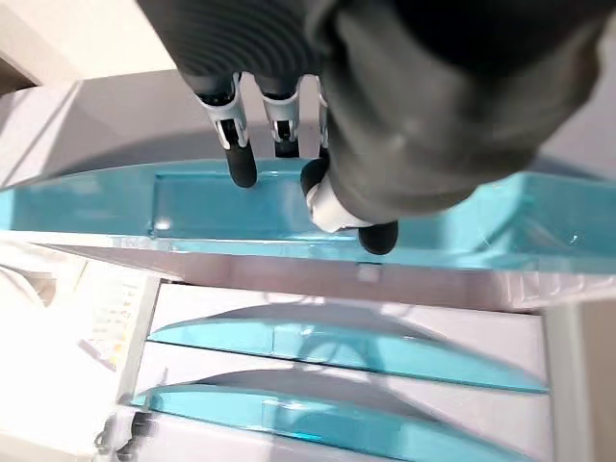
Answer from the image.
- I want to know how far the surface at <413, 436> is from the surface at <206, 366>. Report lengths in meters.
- 0.218 m
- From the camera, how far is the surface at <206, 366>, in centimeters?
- 32.6 cm
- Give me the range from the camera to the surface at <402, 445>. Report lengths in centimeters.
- 26.4 cm
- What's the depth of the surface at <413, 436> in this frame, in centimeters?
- 26.4 cm
